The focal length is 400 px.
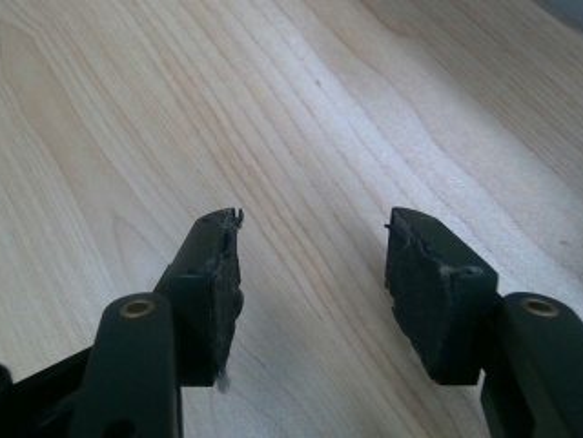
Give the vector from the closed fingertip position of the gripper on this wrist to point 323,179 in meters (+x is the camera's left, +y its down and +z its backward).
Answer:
(-0.005, -0.020, -0.028)

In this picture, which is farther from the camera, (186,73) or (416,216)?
(186,73)

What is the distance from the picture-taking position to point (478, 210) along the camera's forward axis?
0.417ft

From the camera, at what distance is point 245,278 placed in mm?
141

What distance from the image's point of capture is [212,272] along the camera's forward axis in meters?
0.073

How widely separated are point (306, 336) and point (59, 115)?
0.145 m

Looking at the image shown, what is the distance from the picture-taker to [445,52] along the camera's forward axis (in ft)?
0.455

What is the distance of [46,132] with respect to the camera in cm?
17.4

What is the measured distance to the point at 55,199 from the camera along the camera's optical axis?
0.166 metres

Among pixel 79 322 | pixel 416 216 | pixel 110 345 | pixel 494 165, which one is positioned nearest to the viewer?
pixel 110 345

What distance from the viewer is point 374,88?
0.142 m

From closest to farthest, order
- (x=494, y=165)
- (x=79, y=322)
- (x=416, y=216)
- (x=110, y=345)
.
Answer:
(x=110, y=345) < (x=416, y=216) < (x=494, y=165) < (x=79, y=322)

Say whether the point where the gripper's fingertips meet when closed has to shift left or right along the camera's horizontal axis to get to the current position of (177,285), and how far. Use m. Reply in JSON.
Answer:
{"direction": "left", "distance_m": 0.027}

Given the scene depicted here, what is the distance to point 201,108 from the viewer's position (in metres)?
0.157

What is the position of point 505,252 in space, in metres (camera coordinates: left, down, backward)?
(-0.066, 0.010, -0.123)

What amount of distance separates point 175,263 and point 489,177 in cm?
10.2

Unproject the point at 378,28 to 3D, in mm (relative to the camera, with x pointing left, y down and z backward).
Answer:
(-32, -70, -146)

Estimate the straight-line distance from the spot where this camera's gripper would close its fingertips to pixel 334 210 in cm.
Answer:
2.8

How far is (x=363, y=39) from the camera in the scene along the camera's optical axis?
0.480ft

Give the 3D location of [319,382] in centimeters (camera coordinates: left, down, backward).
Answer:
(-0.9, 5.3, -12.9)

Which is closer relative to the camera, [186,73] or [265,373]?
[265,373]

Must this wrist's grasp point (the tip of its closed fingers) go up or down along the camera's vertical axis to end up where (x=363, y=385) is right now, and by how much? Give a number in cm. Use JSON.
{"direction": "down", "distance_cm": 4.6}

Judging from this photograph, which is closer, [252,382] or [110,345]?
[110,345]

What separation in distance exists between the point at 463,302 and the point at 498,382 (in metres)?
0.014

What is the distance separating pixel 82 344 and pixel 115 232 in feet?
0.146

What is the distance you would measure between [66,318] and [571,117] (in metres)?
0.194
